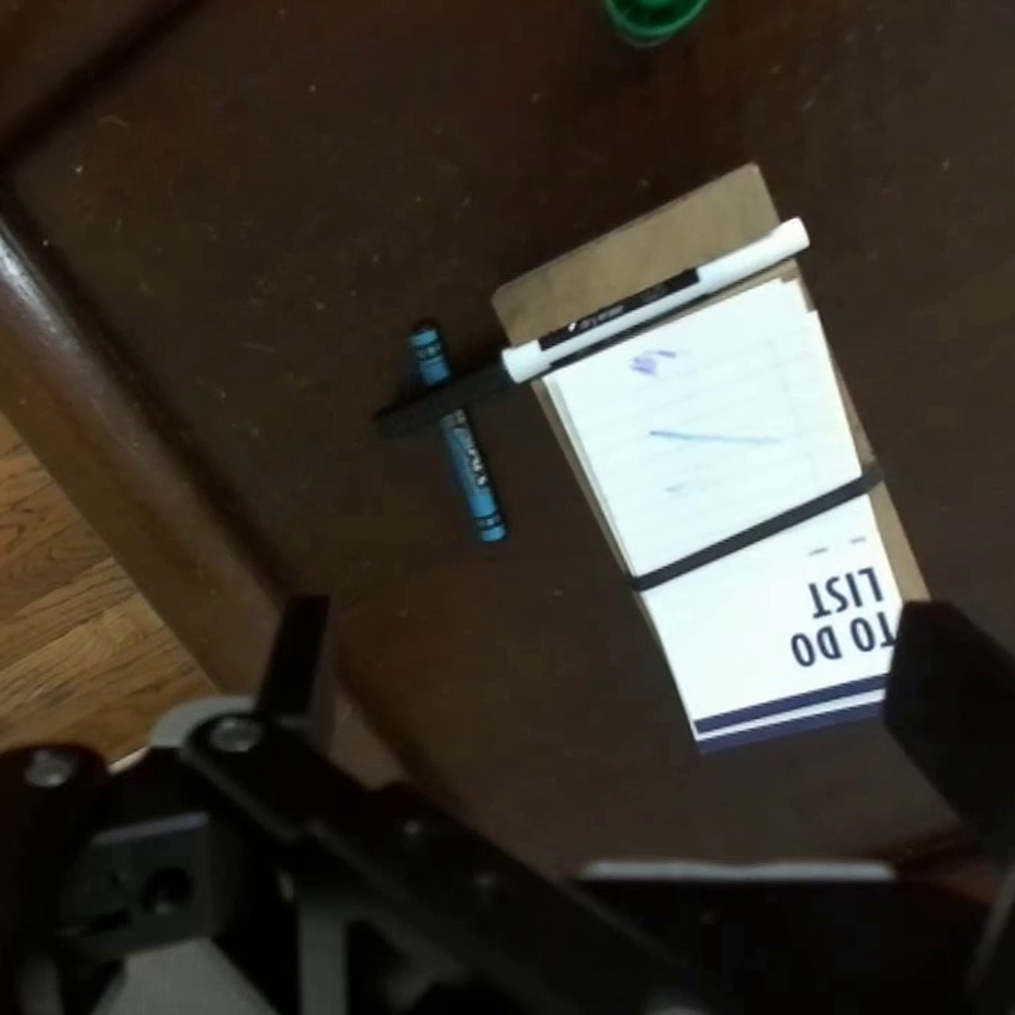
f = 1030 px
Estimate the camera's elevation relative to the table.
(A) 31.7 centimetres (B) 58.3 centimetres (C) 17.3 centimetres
A
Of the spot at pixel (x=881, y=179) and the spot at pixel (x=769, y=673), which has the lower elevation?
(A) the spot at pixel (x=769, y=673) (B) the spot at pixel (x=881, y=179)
B
